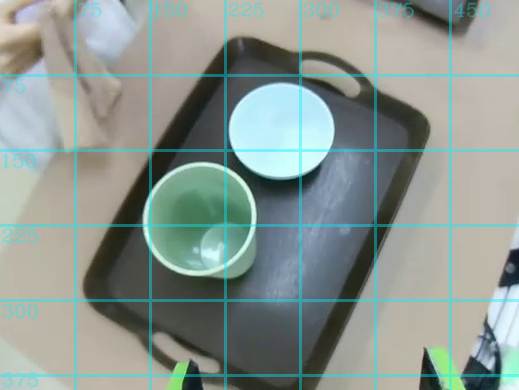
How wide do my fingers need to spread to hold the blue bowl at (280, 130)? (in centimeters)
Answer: 11.4cm
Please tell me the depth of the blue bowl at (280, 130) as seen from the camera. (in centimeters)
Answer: 43.3cm
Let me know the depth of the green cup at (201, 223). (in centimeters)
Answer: 42.4cm
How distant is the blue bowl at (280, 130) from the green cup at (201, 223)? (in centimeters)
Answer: 13.2cm
